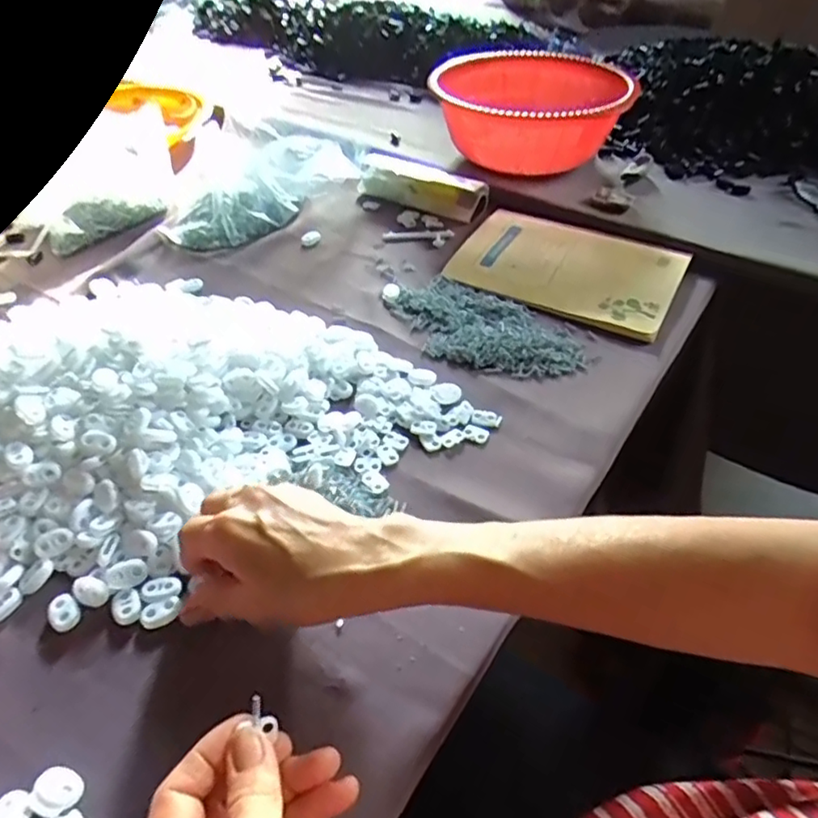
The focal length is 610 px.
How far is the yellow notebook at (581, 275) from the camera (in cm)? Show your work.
Edge pixels: (463, 241), (672, 302)
Actual size ≈ 21.2 cm
Apparent size = sqrt((672 - 463)^2 + (302 - 241)^2) = 218 px
Depth = focal length * actual size / apparent size = 610 * 21.2 / 218 = 59.3 cm
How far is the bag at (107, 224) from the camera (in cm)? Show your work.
Edge pixels: (50, 249), (162, 201)
Actual size ≈ 13.0 cm
Apparent size = sqrt((162 - 50)^2 + (249 - 201)^2) = 122 px
Depth = focal length * actual size / apparent size = 610 * 13.0 / 122 = 65.0 cm
